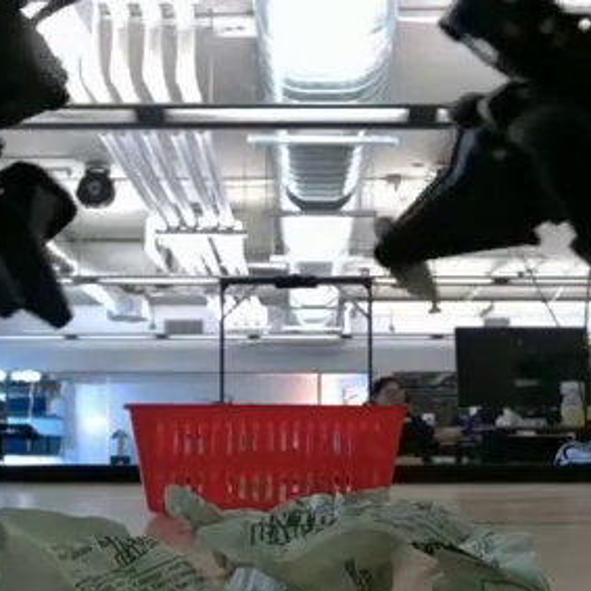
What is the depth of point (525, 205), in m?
0.306
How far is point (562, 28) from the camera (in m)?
0.279
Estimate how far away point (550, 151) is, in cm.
24.3
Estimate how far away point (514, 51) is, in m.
0.293
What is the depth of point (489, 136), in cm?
34.0
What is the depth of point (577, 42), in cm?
29.2
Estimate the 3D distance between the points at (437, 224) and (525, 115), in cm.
7.8
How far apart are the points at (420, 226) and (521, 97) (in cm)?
7.2
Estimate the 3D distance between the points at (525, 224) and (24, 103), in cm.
24.9
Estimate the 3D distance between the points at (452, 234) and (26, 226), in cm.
21.5
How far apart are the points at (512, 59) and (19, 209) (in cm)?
24.8
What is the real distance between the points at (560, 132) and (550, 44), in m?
0.067
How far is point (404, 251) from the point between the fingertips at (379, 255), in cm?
1.5
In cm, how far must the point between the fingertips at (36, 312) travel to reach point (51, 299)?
2.3
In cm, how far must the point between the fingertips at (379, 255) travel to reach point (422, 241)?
2.6
